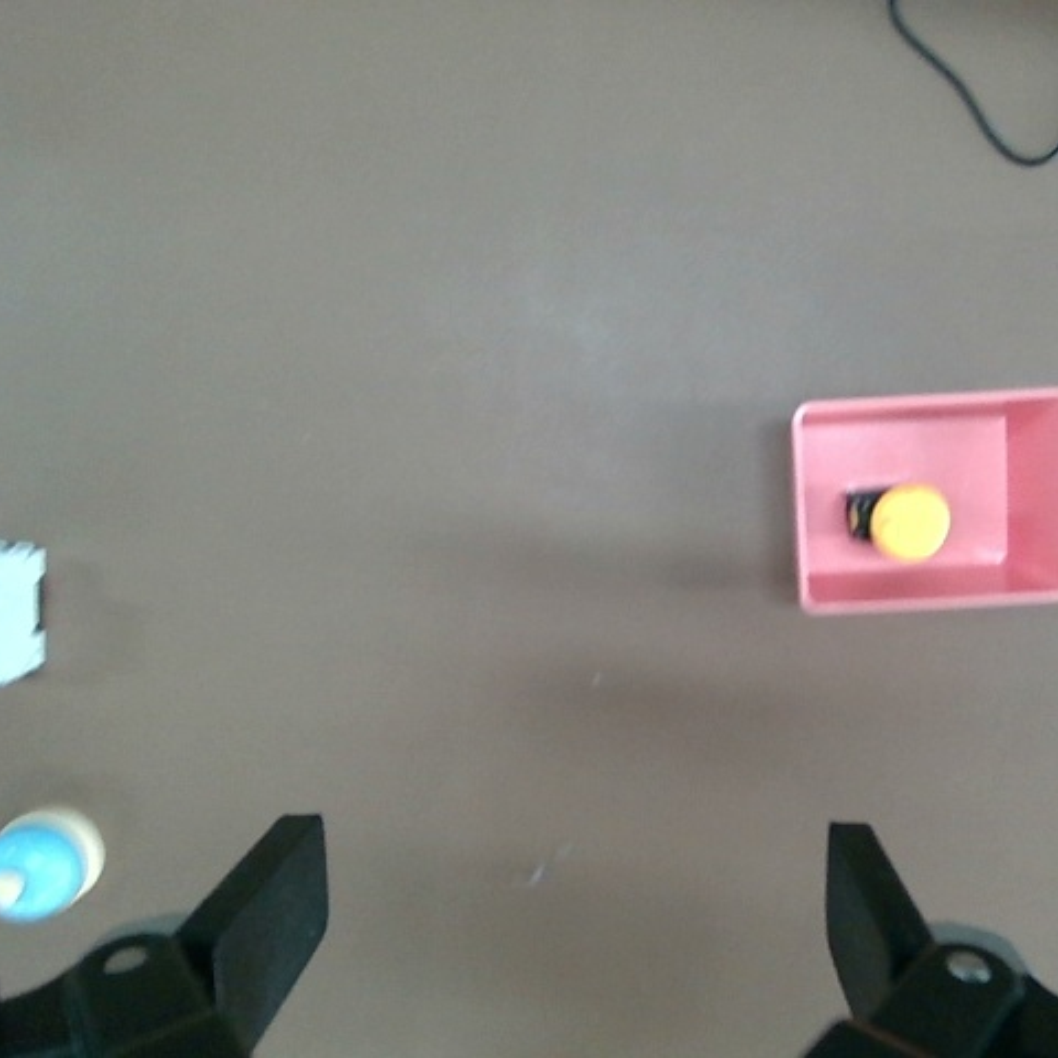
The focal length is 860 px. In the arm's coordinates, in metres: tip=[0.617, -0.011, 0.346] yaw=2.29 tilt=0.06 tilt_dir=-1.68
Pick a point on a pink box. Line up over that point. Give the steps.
Pink box: pixel (933, 589)
Going straight down, the gripper lands at: (639, 586)
Error right in the image ≈ 0.164 m
Error up in the image ≈ 0.002 m
Image right, in the arm's axes = (cos(yaw), sin(yaw)) = (cos(2.29), sin(2.29)) = (-0.659, 0.752)
Image up, in the arm's axes = (-sin(yaw), cos(yaw)) = (-0.752, -0.659)
Move = error right * image right + error up * image up = 0.164 * (-0.659, 0.752) + 0.002 * (-0.752, -0.659) = (-0.110, 0.122) m
New position = tip + move = (0.617, -0.011) + (-0.110, 0.122) = (0.507, 0.111) m
Length of the move = sqrt((-0.110)^2 + 0.122^2) = 0.164 m
Lined up already (within 0.02 m)? 0.164 >= 0.02, so no
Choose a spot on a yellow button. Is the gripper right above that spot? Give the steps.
Yellow button: pixel (911, 521)
Going straight down, the gripper lands at: (639, 586)
Error right in the image ≈ 0.140 m
Error up in the image ≈ 0.043 m
Image right, in the arm's axes = (cos(yaw), sin(yaw)) = (cos(2.29), sin(2.29)) = (-0.659, 0.752)
Image up, in the arm's axes = (-sin(yaw), cos(yaw)) = (-0.752, -0.659)
Move = error right * image right + error up * image up = 0.140 * (-0.659, 0.752) + 0.043 * (-0.752, -0.659) = (-0.125, 0.077) m
New position = tip + move = (0.617, -0.011) + (-0.125, 0.077) = (0.492, 0.066) m
Length of the move = sqrt((-0.125)^2 + 0.077^2) = 0.147 m
Lined up (within 0.02 m)? 0.147 >= 0.02, so no
